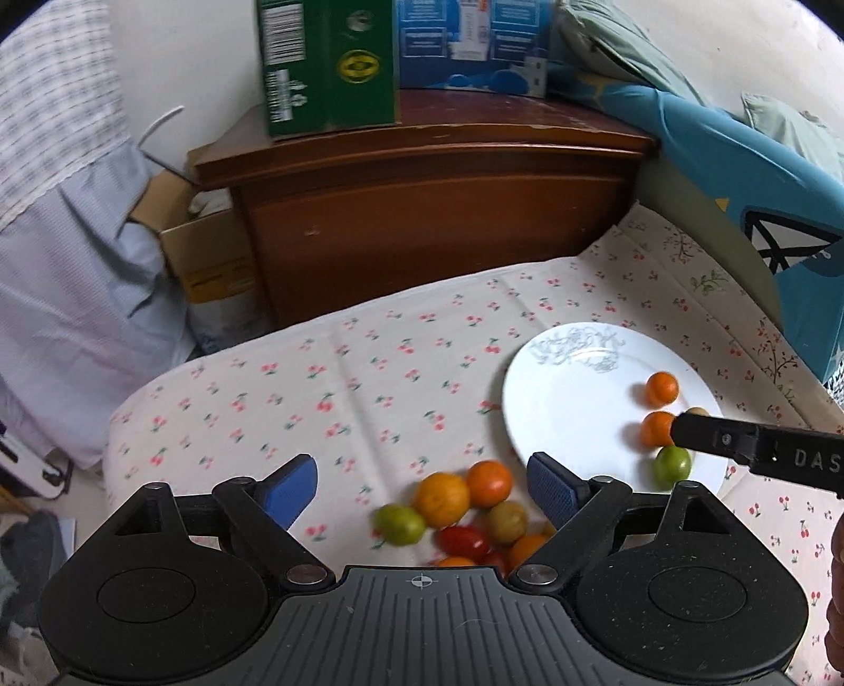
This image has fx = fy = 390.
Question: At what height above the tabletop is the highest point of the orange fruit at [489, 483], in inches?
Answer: It reaches 0.9 inches.

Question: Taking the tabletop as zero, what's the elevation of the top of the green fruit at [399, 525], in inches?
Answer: Its top is 0.8 inches up.

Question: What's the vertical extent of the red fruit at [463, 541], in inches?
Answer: I'd say 0.7 inches.

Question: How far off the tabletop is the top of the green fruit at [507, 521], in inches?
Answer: Its top is 1.0 inches up.

